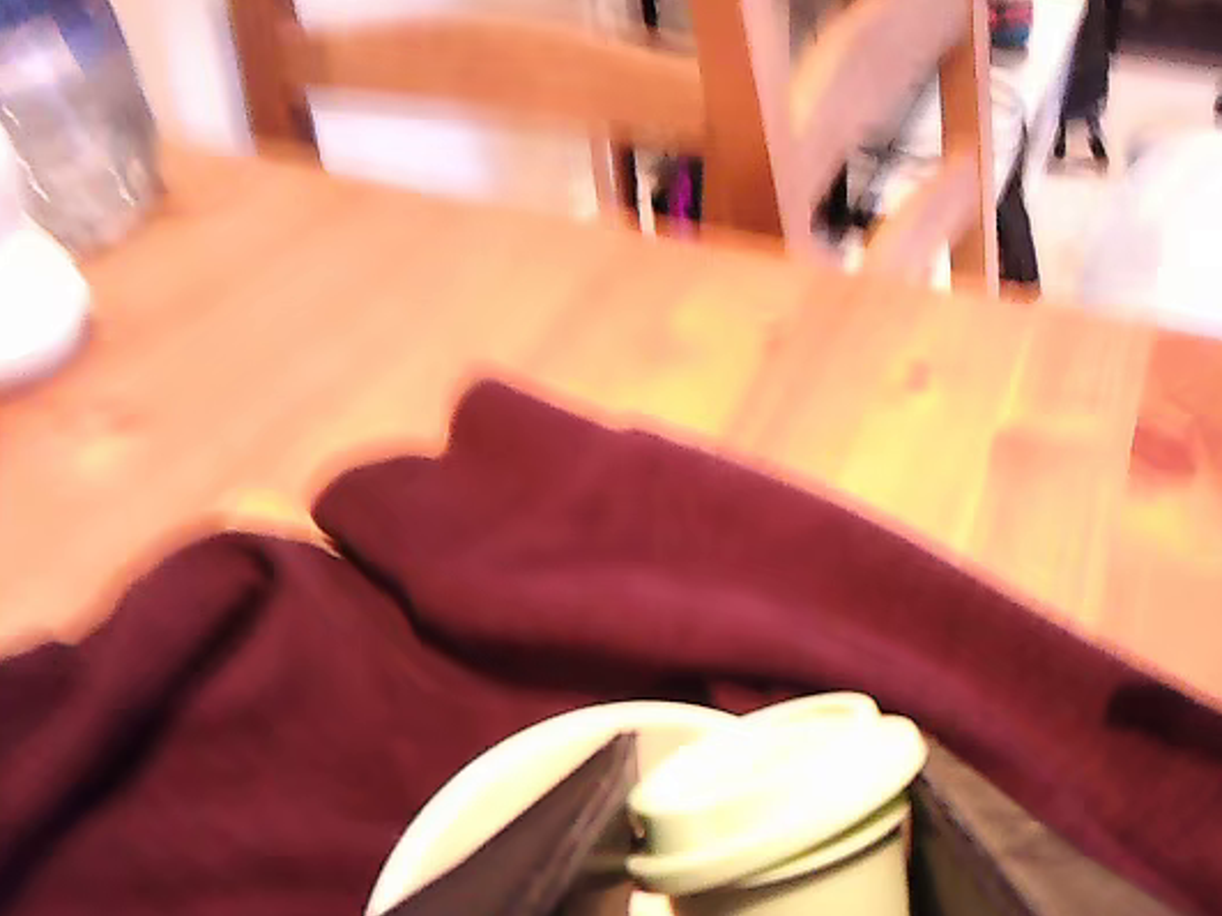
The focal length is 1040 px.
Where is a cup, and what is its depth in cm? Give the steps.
Position in the image: (774, 818)
Endpoints: (643, 886), (905, 886)
Size in the image = 905 − 643 = 262 px
True size ≈ 2.8 cm
Depth = focal length × true size ÷ size in the image = 1040 × 2.8 ÷ 262 = 11.1 cm
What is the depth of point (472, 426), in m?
0.34
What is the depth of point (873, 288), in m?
0.45
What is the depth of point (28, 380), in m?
0.41
